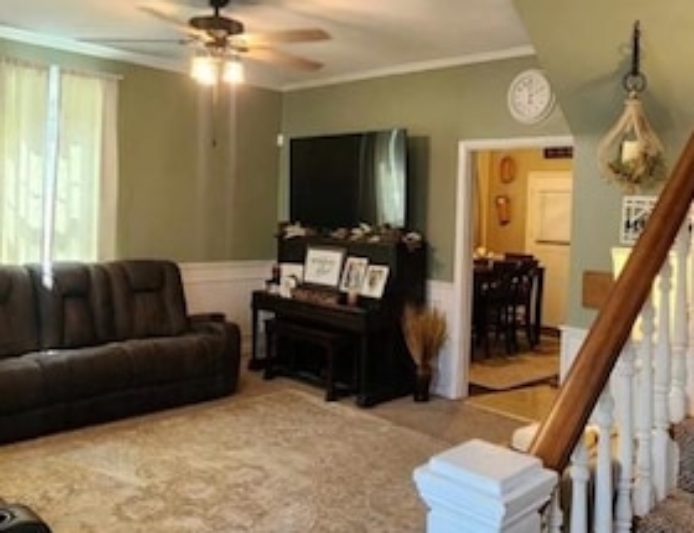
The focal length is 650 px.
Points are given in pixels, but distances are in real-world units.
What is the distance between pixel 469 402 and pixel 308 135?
2777 millimetres

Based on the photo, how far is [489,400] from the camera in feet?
16.7

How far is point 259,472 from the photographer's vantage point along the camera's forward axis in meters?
3.61

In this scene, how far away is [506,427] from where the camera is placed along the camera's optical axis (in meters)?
4.46

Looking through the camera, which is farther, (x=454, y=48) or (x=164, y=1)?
(x=454, y=48)

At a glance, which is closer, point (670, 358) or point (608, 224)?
point (670, 358)

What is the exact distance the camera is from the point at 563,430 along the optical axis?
4.19 ft

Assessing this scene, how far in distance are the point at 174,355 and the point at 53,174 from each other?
1605mm

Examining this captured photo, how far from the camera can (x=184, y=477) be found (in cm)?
355

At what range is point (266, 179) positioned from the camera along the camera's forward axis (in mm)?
6151

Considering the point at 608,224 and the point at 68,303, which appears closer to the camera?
the point at 608,224

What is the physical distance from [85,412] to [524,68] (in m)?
3.70

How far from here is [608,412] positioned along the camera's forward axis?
1434 millimetres

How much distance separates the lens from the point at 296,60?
3663mm

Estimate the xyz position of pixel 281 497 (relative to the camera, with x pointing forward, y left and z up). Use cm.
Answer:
(332, 31, -111)

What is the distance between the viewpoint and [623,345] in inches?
55.3

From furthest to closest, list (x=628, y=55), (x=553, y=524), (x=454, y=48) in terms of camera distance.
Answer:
(x=454, y=48), (x=628, y=55), (x=553, y=524)

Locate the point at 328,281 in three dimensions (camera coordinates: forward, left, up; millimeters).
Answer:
(5332, 138, -87)

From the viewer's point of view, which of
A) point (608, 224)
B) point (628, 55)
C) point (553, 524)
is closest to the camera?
point (553, 524)

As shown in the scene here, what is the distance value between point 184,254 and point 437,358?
2.33 meters

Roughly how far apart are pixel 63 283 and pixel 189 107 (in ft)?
6.03

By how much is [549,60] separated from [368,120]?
2.68m

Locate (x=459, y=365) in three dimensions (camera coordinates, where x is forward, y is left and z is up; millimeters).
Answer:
(5058, -883, -731)
